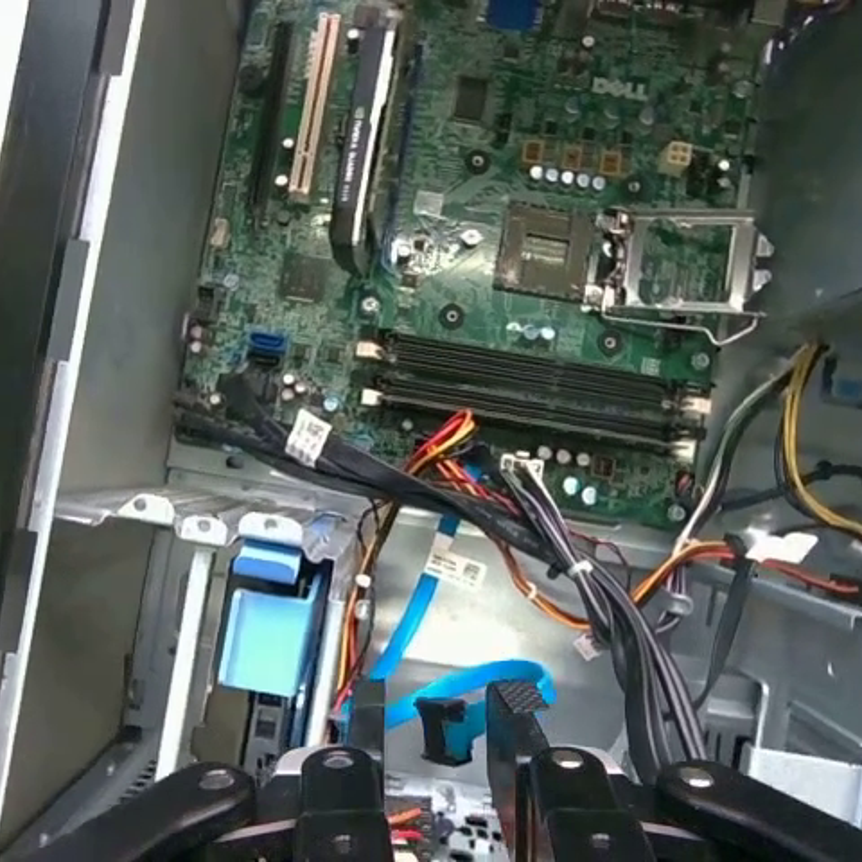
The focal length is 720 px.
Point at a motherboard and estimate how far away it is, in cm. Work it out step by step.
Position in the image: (480, 198)
Edges: (222, 168), (763, 280)
Size in pixels = √((763 − 222)² + (280 − 168)²) = 552 px
Physical size ≈ 25.2 cm
Distance from the camera = focal length × physical size / size in pixels = 720 × 25.2 / 552 = 32.9 cm
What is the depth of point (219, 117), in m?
0.334
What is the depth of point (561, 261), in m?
0.334
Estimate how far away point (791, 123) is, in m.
0.310
